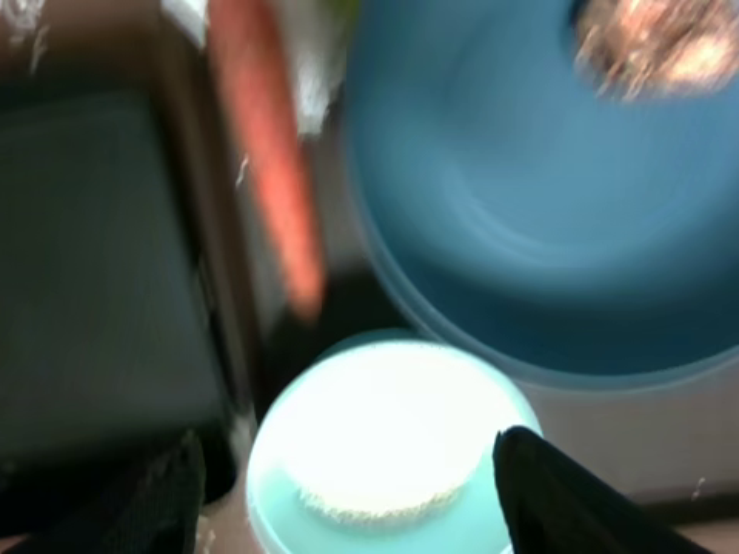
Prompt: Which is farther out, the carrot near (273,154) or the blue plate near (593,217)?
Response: The blue plate is further.

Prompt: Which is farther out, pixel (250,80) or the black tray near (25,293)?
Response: The black tray near (25,293) is further.

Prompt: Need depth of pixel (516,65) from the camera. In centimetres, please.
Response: It's 21.2 centimetres away.

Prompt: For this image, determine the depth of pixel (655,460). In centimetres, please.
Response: Depth: 26.0 centimetres.

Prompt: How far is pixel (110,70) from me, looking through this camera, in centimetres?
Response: Its depth is about 20.6 centimetres.

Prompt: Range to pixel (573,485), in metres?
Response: The depth is 0.070 metres.

